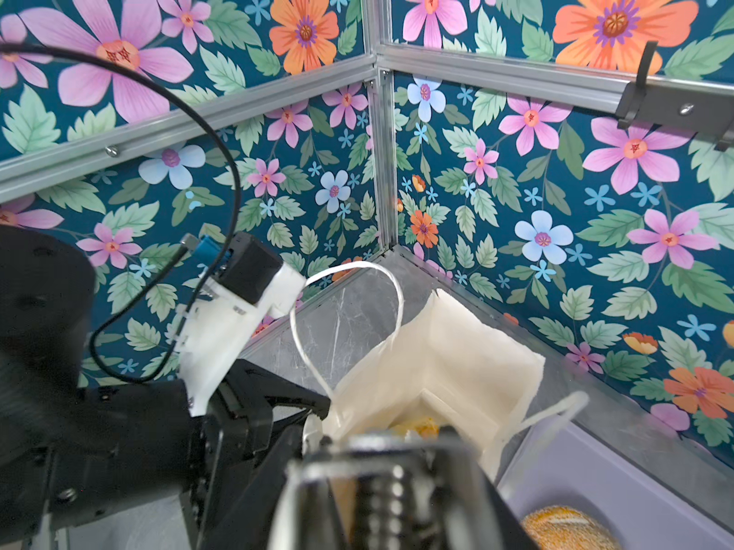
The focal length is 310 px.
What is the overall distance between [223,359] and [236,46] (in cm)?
43.1

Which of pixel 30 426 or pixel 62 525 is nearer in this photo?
pixel 30 426

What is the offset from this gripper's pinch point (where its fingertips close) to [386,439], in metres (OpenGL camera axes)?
(0.006, 0.008, 0.015)

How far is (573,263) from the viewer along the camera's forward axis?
1.541 feet

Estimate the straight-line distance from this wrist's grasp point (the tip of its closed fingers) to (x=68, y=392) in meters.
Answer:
0.108

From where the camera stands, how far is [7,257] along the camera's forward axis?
4.11 inches

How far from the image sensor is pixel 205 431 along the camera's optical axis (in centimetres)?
16.2

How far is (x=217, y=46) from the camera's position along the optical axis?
0.404 metres

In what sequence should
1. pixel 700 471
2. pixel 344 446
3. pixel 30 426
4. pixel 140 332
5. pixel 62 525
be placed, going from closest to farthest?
pixel 344 446 < pixel 30 426 < pixel 62 525 < pixel 700 471 < pixel 140 332

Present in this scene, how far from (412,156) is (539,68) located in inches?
11.34

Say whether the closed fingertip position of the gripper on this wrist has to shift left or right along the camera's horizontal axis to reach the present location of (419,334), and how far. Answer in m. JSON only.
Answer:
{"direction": "right", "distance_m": 0.055}

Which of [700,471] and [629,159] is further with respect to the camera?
[700,471]

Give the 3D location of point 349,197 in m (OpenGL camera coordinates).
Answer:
(-0.037, 0.164, -0.687)

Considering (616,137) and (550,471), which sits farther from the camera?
(550,471)

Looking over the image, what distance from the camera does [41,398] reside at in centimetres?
10.2

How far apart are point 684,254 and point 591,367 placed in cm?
24.2

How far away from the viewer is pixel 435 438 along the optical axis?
0.283ft

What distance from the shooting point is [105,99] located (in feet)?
1.189

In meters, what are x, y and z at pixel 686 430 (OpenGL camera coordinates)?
(0.466, -0.214, -0.455)

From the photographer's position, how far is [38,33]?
30.9 centimetres

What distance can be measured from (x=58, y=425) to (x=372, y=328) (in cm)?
52.1

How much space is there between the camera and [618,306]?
448 millimetres

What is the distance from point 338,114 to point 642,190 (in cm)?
47.0

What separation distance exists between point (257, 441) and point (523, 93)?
43.8 centimetres

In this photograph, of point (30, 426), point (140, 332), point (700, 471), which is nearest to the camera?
point (30, 426)

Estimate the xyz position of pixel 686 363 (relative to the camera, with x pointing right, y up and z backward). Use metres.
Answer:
(0.427, -0.111, -0.413)

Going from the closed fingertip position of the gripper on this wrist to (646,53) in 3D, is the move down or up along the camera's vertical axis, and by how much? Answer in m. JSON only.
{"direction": "up", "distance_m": 0.220}
